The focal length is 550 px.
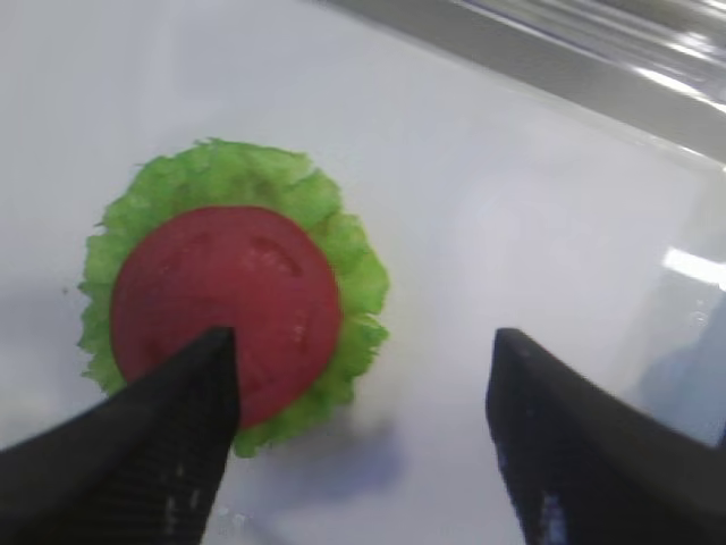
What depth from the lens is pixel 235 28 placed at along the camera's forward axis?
0.23m

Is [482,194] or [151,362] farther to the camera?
[482,194]

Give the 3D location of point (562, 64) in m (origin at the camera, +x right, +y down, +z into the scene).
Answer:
(0.073, -0.071, 0.207)

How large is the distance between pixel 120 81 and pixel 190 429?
0.19m

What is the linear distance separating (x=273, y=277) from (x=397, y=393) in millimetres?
70

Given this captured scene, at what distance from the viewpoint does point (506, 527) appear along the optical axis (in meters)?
0.22

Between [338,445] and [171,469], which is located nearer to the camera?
[171,469]

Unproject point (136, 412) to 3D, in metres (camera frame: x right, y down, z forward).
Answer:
(-0.033, 0.023, 0.081)

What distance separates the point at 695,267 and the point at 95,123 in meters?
0.25

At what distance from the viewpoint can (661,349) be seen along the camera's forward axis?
8.42 inches

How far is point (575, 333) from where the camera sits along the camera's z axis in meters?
0.22

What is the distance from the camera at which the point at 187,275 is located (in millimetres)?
197

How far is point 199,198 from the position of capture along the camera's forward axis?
206 mm

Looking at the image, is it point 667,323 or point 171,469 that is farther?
point 667,323

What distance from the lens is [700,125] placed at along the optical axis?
205 millimetres

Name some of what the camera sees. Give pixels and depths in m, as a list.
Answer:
- hamburger [244, 284]: 0.194 m

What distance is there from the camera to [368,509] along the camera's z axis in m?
0.22
